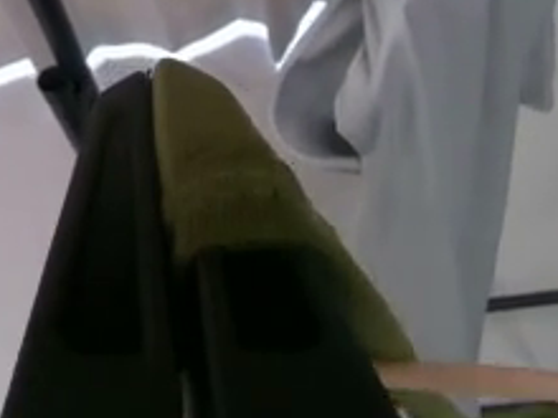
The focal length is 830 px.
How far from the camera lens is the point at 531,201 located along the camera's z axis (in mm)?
1332

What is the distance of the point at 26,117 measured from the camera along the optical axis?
1492 mm

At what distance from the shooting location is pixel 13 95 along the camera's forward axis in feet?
4.981

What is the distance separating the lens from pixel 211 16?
4.803 feet

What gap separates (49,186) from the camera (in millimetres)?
1404

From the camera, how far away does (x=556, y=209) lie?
1.325 m

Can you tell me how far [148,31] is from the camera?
4.839 feet
